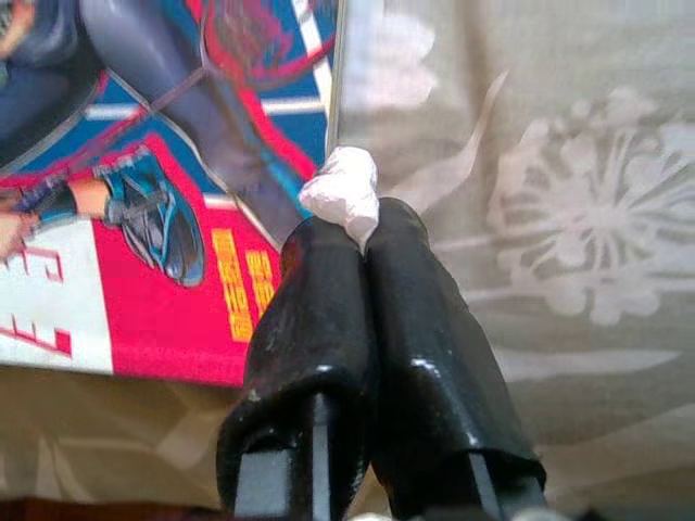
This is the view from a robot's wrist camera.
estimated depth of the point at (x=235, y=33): 0.129 metres
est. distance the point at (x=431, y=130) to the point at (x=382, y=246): 0.070 metres
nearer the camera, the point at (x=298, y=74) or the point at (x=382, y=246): the point at (x=382, y=246)
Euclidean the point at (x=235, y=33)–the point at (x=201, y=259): 0.068 metres
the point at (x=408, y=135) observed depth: 0.132 metres
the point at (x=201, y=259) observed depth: 0.130 metres
